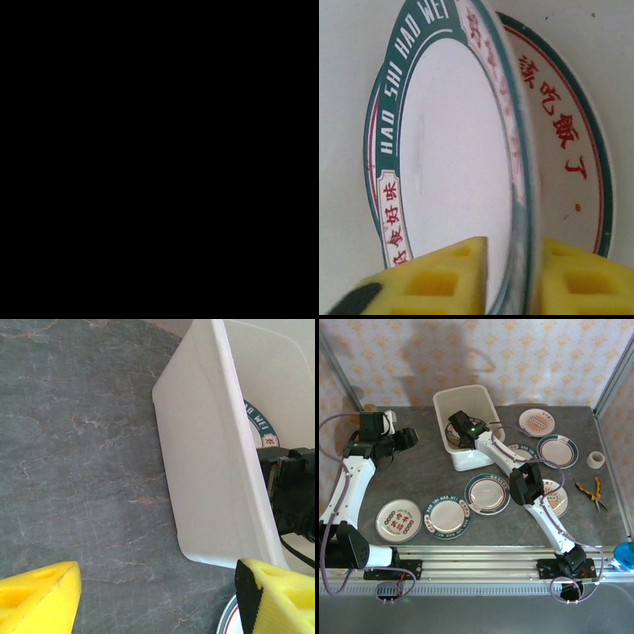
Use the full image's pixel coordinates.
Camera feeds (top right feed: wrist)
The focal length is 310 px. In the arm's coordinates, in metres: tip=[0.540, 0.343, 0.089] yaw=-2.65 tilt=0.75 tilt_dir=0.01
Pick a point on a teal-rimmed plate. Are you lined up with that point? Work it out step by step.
Teal-rimmed plate: at (446, 156)
Going straight down, the gripper lands at: (578, 211)
Offset right in the image ≈ -0.072 m
Offset up in the image ≈ 0.016 m
Image right, in the arm's axes = (cos(yaw), sin(yaw)) = (cos(-2.65), sin(-2.65)) = (-0.882, -0.472)
Image up, in the arm's axes = (-sin(yaw), cos(yaw)) = (0.472, -0.882)
Move = offset right × image right + offset up × image up = -0.072 × (-0.882, -0.472) + 0.016 × (0.472, -0.882) = (0.071, 0.020) m
New position = tip + move = (0.540, 0.343) + (0.071, 0.020) = (0.611, 0.363) m
Distance to move = √(0.071² + 0.020²) = 0.074 m
Lined up (within 0.02 m)? 0.074 ≥ 0.02, so no
